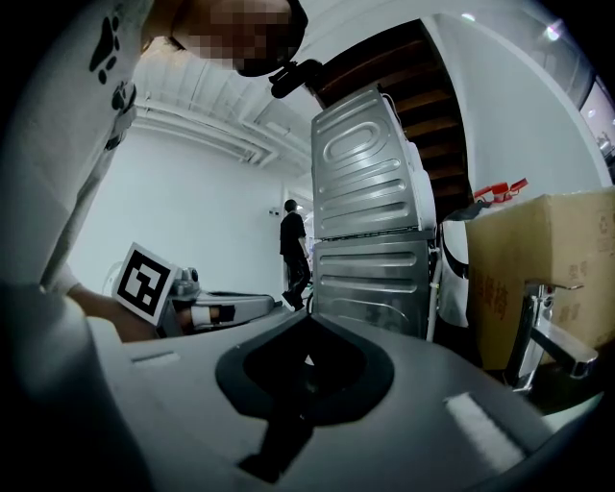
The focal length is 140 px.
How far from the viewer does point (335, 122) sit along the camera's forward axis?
2.163 feet

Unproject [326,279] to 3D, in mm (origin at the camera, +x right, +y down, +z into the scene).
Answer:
(74, 176, 659)

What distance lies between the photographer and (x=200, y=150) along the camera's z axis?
1411mm

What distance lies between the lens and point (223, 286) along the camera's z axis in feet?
5.248

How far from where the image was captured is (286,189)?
7.979 feet

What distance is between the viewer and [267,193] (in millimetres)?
2167

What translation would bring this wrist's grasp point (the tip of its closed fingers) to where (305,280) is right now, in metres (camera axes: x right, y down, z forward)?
(-0.065, 0.475, 1.827)

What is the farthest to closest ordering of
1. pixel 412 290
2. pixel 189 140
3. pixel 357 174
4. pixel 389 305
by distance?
pixel 189 140
pixel 357 174
pixel 389 305
pixel 412 290

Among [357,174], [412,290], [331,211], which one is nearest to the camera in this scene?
[412,290]

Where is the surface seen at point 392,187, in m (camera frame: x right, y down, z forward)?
(0.306, -0.199, 0.482)

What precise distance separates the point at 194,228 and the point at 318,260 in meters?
1.554

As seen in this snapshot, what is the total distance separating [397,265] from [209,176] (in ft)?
6.907

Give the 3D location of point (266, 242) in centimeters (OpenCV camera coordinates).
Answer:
(-65.1, 1.9, 210.8)

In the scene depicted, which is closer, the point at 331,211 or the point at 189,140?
the point at 331,211

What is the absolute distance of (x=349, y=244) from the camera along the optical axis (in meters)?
0.592

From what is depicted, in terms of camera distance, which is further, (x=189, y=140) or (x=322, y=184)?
(x=189, y=140)

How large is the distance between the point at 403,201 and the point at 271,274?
6.606 feet

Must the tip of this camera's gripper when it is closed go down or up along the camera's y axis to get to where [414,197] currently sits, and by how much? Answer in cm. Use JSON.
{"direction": "up", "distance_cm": 20.6}

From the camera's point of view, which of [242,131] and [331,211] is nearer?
[331,211]

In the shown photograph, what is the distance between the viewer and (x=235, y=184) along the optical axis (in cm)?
179.4

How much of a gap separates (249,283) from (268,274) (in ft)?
1.070

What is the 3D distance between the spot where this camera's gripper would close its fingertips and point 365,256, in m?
0.488

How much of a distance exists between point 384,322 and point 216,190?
81.84 inches

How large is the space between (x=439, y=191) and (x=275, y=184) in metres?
2.366

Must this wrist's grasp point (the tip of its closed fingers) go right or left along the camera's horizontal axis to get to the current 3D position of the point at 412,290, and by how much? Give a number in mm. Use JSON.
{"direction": "right", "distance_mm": 351}

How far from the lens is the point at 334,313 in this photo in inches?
23.98

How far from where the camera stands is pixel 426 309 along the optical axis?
1.244 feet
